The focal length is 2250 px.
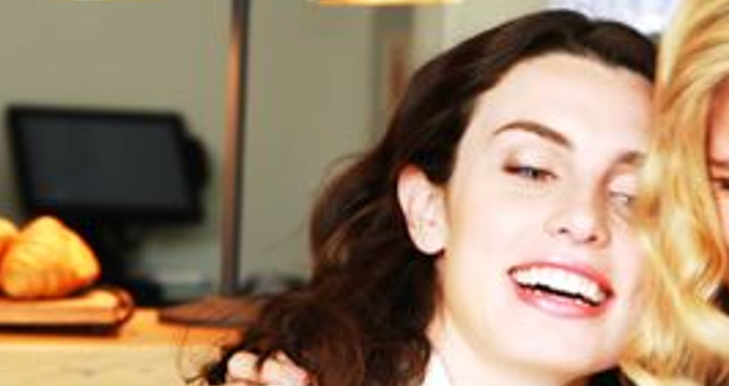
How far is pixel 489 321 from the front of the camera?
1475mm

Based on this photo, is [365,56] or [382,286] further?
[365,56]

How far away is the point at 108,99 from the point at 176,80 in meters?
0.19

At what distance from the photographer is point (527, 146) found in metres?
1.52

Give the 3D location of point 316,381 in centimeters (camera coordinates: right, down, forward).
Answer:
(-3, 13, 153)

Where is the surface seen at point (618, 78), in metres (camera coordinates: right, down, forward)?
(0.17, -0.08, 1.54)

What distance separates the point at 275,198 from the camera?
608cm

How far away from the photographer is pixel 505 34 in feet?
5.22

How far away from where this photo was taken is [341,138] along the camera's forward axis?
20.1 feet

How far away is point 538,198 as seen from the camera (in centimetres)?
149

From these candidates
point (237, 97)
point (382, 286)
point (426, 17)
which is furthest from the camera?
point (426, 17)

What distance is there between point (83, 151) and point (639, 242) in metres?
4.41

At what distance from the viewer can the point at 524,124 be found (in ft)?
5.00

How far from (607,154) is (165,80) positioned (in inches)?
177

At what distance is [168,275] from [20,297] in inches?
131

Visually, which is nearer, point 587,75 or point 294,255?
point 587,75

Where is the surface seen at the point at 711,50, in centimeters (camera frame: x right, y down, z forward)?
(21, -9, 137)

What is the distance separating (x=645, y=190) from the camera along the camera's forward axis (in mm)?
1409

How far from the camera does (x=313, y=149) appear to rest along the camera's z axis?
6.09 m

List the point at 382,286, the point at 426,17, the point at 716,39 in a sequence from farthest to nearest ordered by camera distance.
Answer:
the point at 426,17, the point at 382,286, the point at 716,39

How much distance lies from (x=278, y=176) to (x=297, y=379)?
454 cm

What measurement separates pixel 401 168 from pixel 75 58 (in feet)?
14.1

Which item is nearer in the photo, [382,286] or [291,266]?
[382,286]
